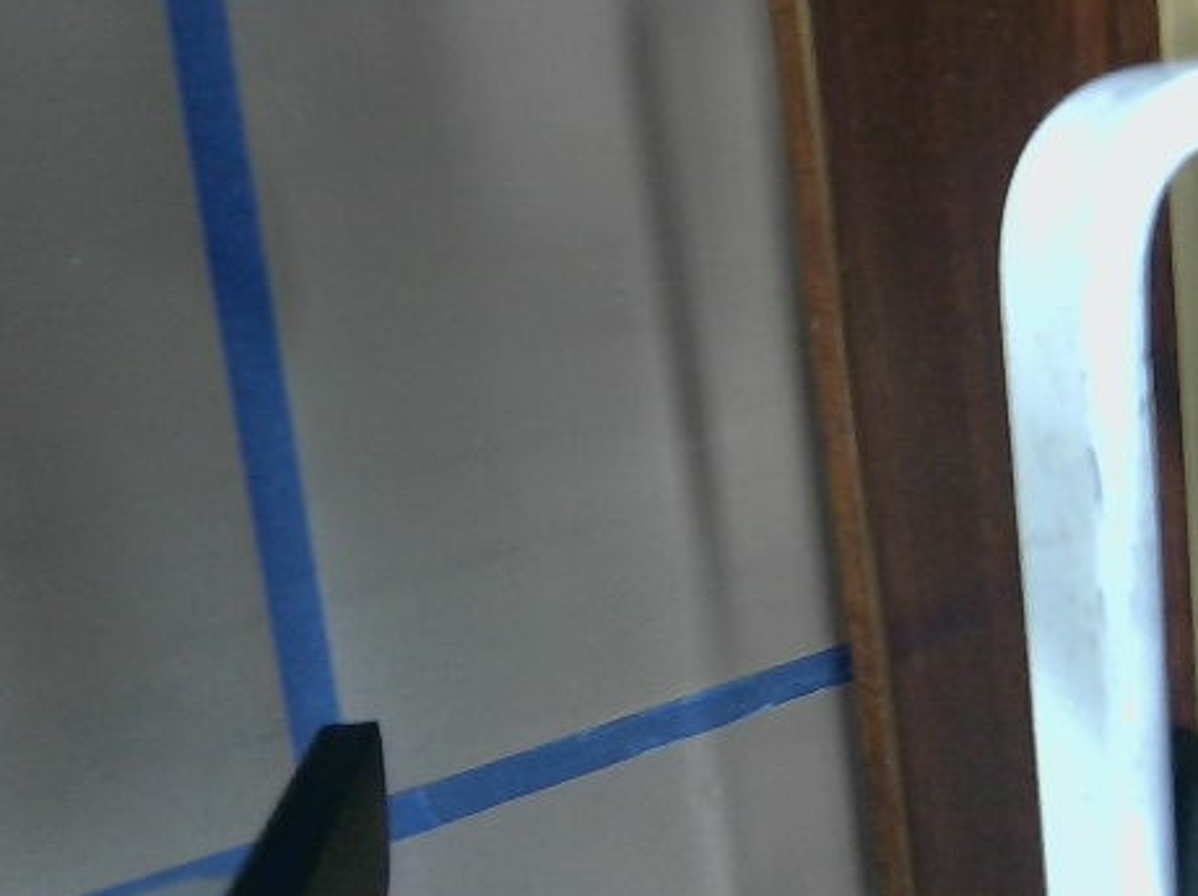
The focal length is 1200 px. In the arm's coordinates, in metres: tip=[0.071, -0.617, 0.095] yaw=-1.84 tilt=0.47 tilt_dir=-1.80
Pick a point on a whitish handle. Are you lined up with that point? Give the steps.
Whitish handle: at (1087, 460)
Where the gripper would land: (487, 548)
Gap right in the image ≈ 0.017 m
Gap up in the image ≈ 0.044 m
Image right, in the arm's axes = (cos(yaw), sin(yaw)) = (cos(-1.84), sin(-1.84)) = (-0.266, -0.964)
Image up, in the arm's axes = (-sin(yaw), cos(yaw)) = (0.964, -0.266)
Move = gap right × image right + gap up × image up = 0.017 × (-0.266, -0.964) + 0.044 × (0.964, -0.266) = (0.038, -0.028) m
Goal = tip + move = (0.071, -0.617) + (0.038, -0.028) = (0.109, -0.645) m
Distance to move = √(0.038² + (-0.028)²) = 0.047 m
Lined up (within 0.02 m)? 0.047 ≥ 0.02, so no
